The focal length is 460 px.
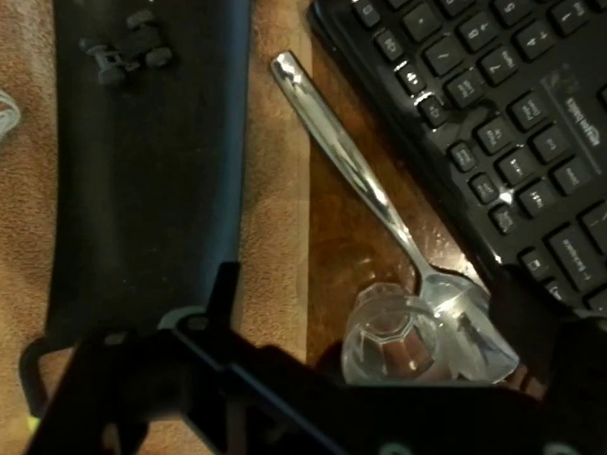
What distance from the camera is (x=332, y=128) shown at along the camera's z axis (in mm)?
245

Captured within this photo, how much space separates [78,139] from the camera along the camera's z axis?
242mm

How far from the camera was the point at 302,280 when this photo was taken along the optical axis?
0.878 feet

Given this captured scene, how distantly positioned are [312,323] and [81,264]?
13.3 cm

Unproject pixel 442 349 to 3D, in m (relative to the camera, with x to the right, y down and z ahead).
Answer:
(0.074, 0.065, 0.252)

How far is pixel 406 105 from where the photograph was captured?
228 millimetres

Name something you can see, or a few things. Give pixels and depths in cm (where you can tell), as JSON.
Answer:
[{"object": "silver spoon", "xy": [341, 141], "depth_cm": 24.5}, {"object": "dark curved tray", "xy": [147, 170], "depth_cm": 24.3}, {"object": "black keyboard", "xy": [501, 114], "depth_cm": 22.8}, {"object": "clear faceted glass", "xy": [390, 337]}]

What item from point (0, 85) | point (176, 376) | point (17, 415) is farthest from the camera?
point (17, 415)

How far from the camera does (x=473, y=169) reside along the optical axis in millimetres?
232

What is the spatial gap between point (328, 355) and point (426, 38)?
0.18 meters

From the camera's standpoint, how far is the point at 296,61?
0.795 ft

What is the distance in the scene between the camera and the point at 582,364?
0.10 metres

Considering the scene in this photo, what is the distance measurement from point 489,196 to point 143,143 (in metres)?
0.18

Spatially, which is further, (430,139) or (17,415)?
(17,415)

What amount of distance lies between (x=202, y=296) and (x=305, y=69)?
13.1cm

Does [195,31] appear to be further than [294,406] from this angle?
Yes

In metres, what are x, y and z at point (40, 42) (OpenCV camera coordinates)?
(-0.143, -0.100, 0.244)

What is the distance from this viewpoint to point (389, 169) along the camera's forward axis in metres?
0.25
